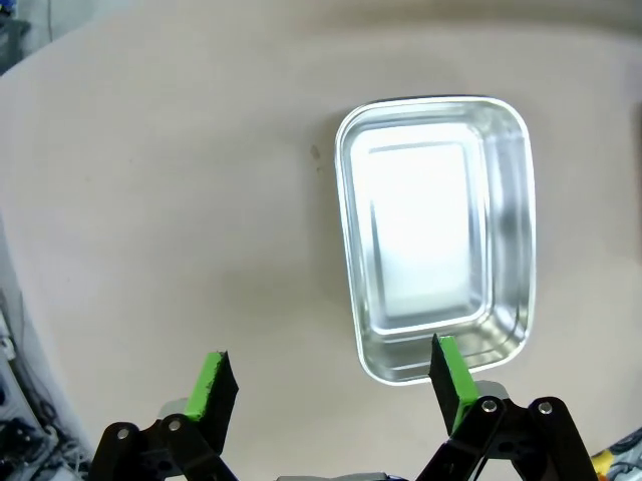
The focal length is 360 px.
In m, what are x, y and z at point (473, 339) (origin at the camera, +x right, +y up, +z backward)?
(0.122, -0.075, -0.267)

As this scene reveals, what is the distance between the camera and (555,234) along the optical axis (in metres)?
0.273

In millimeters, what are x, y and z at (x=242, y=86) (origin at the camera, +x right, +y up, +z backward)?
(-59, 119, -249)

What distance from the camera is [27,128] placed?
251 millimetres

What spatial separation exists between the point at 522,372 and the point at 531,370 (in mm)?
11

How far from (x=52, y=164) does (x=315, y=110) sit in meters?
0.238

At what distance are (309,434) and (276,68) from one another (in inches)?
12.35

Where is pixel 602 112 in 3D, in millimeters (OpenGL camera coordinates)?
(263, 124, -251)

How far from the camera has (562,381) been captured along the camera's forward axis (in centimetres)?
30.3

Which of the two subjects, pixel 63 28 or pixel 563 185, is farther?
pixel 63 28

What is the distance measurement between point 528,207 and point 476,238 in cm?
5.1

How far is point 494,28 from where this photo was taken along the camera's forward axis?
0.239 meters

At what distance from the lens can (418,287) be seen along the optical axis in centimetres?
28.0

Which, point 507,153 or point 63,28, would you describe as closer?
point 507,153

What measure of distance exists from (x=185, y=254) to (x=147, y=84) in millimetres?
141

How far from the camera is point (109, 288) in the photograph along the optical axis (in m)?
0.280

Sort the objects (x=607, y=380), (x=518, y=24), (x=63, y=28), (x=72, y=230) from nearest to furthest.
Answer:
(x=518, y=24), (x=72, y=230), (x=607, y=380), (x=63, y=28)

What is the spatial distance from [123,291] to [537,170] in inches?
14.34

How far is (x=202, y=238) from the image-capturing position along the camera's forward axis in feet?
0.890

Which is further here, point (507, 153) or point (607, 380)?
point (607, 380)

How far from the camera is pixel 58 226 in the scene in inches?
10.59

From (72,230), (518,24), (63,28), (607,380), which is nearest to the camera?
(518,24)

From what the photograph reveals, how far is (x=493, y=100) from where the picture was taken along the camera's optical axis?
0.223m
